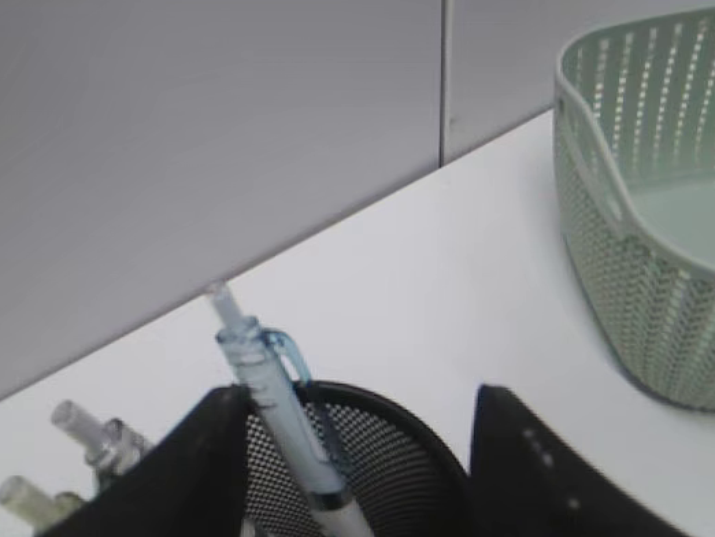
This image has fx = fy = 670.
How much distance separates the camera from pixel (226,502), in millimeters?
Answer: Approximately 104 mm.
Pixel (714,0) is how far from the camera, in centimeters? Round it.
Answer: Estimated at 45 cm.
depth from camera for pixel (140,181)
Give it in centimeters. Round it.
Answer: Pixel (140,181) sits about 27 cm away.
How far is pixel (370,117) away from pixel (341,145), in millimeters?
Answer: Somewhere around 20 mm.
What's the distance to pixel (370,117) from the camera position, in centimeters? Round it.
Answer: Looks like 33 cm.
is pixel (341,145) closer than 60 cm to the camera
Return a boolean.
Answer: True
